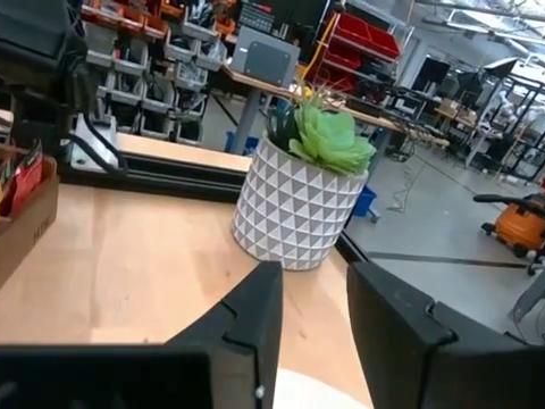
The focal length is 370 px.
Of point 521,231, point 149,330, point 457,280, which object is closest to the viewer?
point 149,330

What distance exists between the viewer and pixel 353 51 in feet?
13.73

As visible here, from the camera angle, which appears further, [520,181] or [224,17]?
[520,181]

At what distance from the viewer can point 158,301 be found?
1.016 ft

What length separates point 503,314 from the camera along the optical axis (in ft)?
7.30

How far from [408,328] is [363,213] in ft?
9.35

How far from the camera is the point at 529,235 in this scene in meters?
3.16

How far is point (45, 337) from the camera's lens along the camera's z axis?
0.810 ft

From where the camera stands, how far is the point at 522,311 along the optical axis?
223.4cm

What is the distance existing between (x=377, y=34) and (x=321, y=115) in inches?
176.02

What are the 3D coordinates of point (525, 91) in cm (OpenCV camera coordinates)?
(327.1, -146.2, 464.0)

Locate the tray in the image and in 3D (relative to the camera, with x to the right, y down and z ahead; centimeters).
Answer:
(9,248), at (-19.2, 3.2, 26.8)

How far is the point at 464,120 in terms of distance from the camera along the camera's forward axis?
4896 millimetres

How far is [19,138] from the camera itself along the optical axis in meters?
0.38

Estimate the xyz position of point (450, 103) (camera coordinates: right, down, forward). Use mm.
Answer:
(2394, -1352, 4865)

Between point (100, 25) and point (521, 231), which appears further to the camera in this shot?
point (521, 231)

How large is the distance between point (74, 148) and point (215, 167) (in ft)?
0.61

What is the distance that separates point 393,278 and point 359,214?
280.0 centimetres
